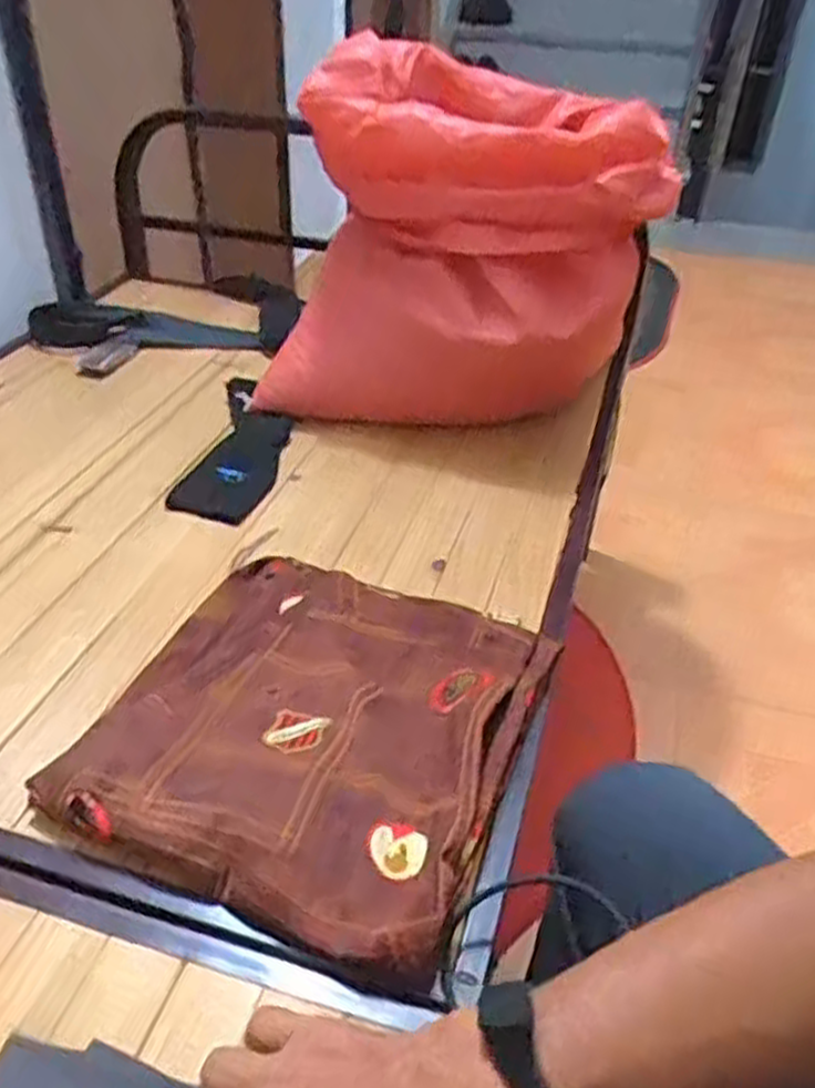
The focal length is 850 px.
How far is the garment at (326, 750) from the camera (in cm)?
61.8
